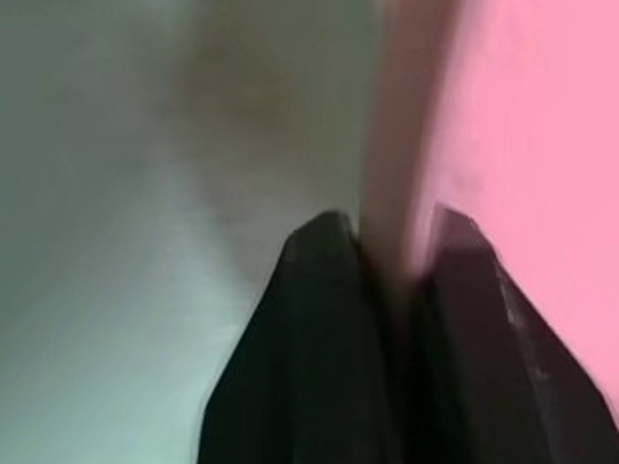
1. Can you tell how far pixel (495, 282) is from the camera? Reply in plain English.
Depth: 75 millimetres.
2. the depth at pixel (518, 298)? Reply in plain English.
Looks like 75 millimetres.
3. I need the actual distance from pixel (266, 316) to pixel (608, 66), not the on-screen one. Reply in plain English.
Somewhere around 71 millimetres.
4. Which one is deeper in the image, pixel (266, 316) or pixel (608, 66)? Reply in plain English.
pixel (608, 66)
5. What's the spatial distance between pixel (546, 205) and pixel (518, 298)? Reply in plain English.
49 millimetres or so.
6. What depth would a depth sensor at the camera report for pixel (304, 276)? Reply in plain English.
I'd say 75 millimetres.
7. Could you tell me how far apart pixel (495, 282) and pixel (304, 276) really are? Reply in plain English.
About 18 millimetres, straight-line.
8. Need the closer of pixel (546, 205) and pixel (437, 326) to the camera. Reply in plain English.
Pretty sure it's pixel (437, 326).
